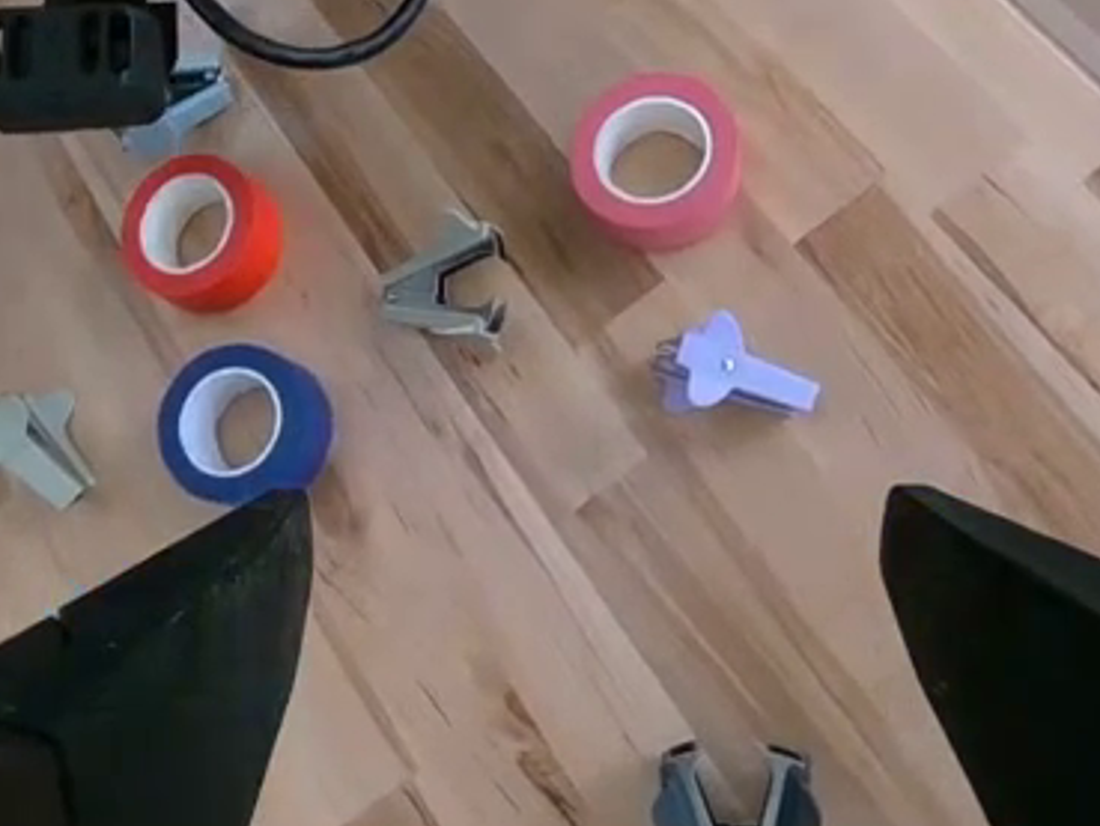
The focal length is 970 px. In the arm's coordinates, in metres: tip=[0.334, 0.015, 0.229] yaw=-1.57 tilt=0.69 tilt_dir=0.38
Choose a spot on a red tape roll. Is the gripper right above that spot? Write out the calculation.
Red tape roll: pixel (195, 183)
Going straight down, the gripper lands at: (759, 597)
Error right in the image ≈ -0.217 m
Error up in the image ≈ 0.167 m
Image right, in the arm's axes = (cos(yaw), sin(yaw)) = (cos(-1.57), sin(-1.57)) = (0.001, -1.000)
Image up, in the arm's axes = (-sin(yaw), cos(yaw)) = (1.000, 0.001)
Move = error right · image right + error up · image up = -0.217 · (0.001, -1.000) + 0.167 · (1.000, 0.001) = (0.167, 0.217) m
Target = tip + move = (0.334, 0.015) + (0.167, 0.217) = (0.501, 0.232) m
Distance to move = √(0.167² + 0.217²) = 0.274 m
Lined up (within 0.02 m)? 0.274 ≥ 0.02, so no
